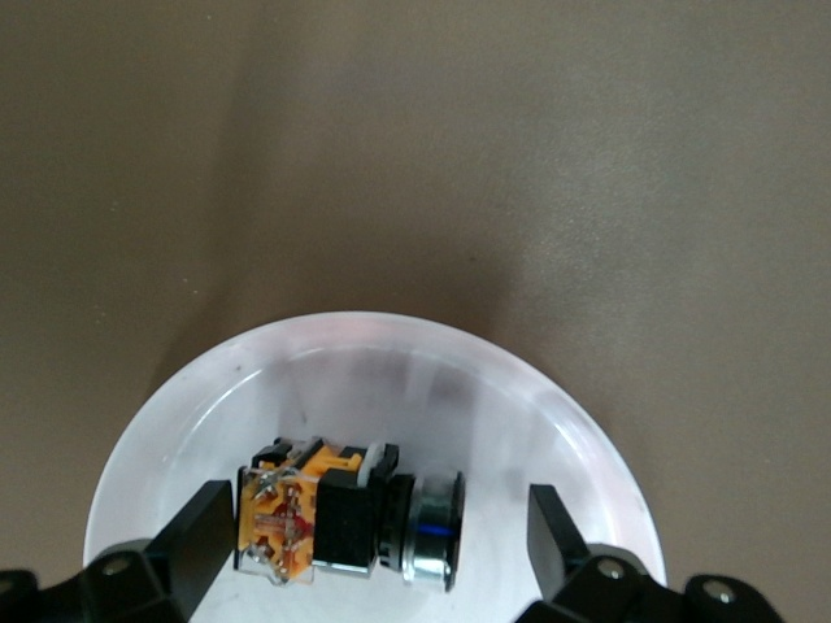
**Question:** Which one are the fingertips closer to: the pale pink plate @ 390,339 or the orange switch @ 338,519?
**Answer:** the orange switch

